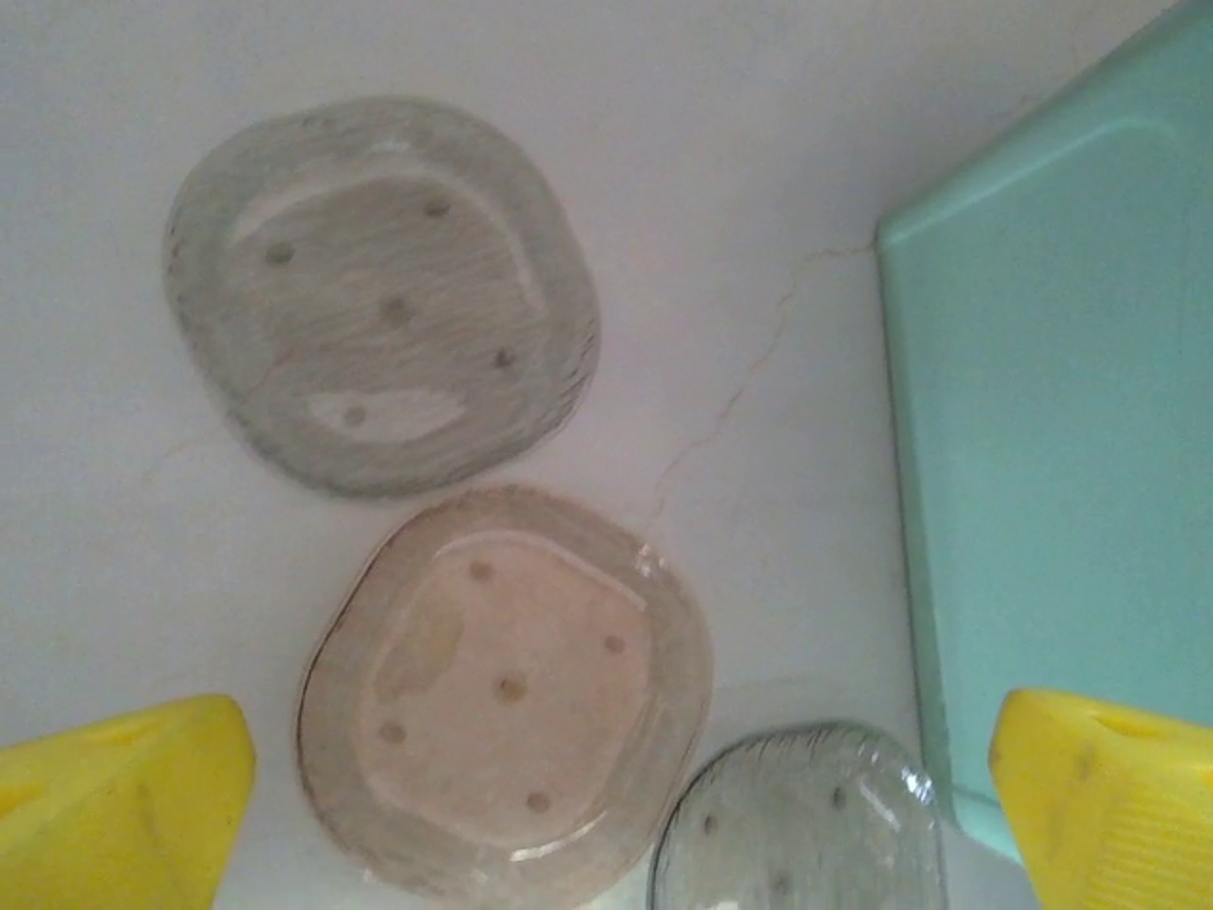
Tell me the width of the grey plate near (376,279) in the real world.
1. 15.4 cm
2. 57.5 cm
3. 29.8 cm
1
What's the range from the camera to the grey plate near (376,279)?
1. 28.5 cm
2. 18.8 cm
1
